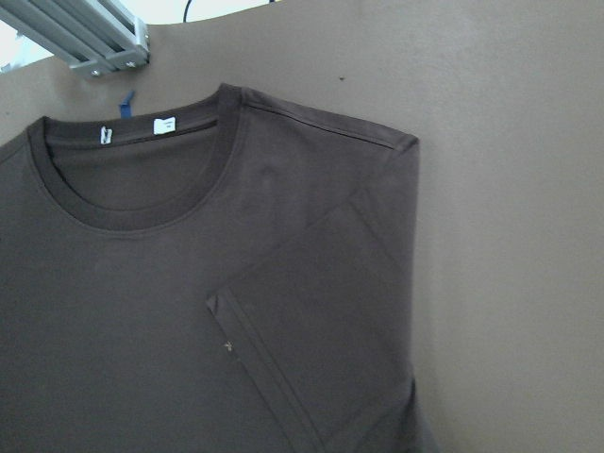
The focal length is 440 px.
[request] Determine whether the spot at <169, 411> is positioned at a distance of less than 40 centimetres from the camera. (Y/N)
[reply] Y
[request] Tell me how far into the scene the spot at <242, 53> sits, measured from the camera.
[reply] 36.0 centimetres
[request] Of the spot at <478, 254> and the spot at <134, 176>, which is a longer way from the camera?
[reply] the spot at <134, 176>
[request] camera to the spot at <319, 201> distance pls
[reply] 33.3 centimetres
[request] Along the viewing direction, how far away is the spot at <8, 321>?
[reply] 37.4 centimetres
